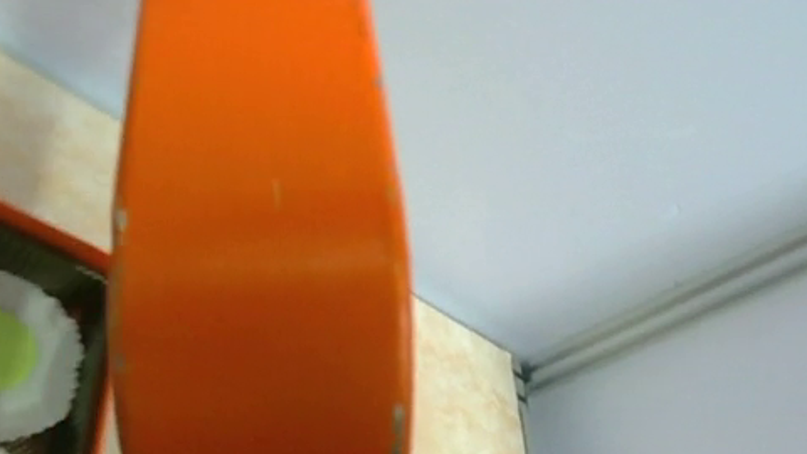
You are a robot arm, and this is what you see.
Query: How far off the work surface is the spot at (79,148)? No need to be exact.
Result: 0cm
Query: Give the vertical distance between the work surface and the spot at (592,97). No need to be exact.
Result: 24cm
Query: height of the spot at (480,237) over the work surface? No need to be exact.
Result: 9cm
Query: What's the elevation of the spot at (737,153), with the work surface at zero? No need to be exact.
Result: 29cm
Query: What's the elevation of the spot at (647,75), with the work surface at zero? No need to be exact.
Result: 28cm
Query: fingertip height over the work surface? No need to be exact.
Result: 24cm
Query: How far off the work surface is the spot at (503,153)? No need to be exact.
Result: 16cm
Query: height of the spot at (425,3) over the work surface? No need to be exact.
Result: 21cm
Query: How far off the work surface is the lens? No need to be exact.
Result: 35cm
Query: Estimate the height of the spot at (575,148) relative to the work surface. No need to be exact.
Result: 20cm
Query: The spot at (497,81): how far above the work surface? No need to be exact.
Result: 20cm
